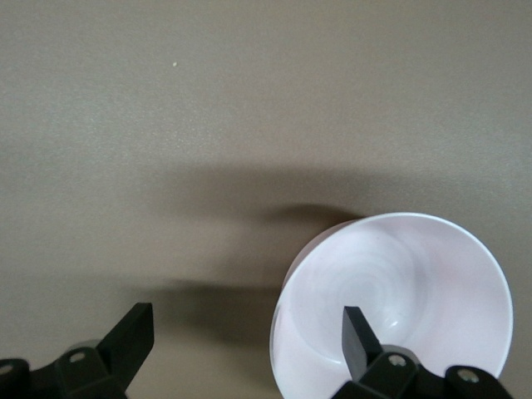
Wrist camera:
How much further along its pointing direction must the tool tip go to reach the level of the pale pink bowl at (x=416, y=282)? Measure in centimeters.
The pale pink bowl at (x=416, y=282) is 3.4cm ahead.

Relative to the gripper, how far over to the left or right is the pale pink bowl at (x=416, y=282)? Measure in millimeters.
101mm to the right, roughly.

